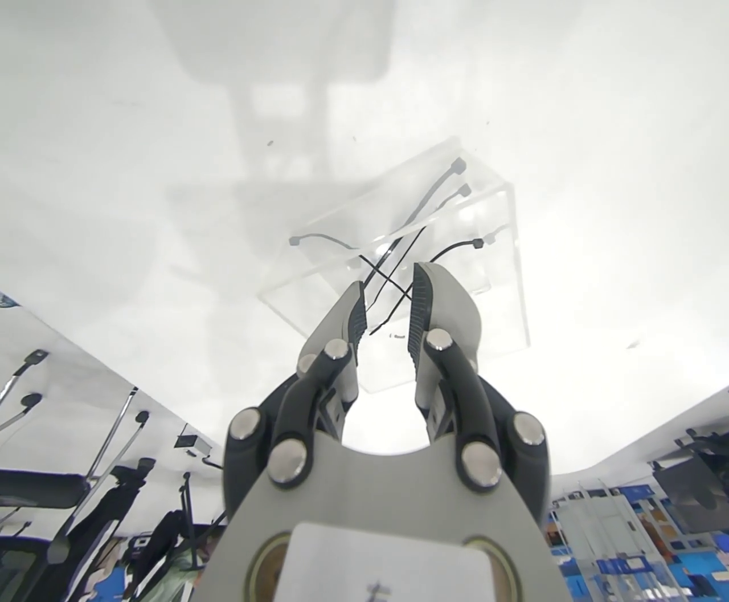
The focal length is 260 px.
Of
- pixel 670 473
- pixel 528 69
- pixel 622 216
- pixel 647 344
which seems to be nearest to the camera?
pixel 528 69

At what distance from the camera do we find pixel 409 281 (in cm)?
15.3

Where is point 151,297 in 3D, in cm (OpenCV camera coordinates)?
(-13.5, 0.9, 14.6)

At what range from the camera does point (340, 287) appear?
0.153 metres

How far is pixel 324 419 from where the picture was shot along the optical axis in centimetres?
7.2

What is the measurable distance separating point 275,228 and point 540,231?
0.453 ft

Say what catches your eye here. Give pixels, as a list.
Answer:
- clear plastic box (514, 284)

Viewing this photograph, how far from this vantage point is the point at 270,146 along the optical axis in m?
0.102

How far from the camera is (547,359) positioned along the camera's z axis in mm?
224

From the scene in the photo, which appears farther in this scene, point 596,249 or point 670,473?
point 670,473

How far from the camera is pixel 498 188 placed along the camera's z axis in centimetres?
12.0

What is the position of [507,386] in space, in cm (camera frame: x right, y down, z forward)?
(12.1, 10.5, 25.2)

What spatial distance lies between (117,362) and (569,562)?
21.114 ft

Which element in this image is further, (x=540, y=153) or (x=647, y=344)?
(x=647, y=344)

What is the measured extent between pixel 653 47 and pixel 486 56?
0.199 feet

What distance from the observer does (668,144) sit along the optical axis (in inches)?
4.40

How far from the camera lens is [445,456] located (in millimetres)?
58

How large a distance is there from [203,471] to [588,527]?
5.188 meters
